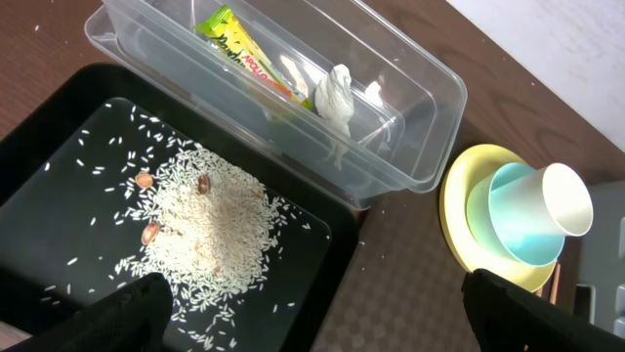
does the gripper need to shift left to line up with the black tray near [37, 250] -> Yes.
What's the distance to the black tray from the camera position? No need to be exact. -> 0.24 meters.
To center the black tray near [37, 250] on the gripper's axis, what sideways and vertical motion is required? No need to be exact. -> 0.21 meters to the left and 0.08 meters down.
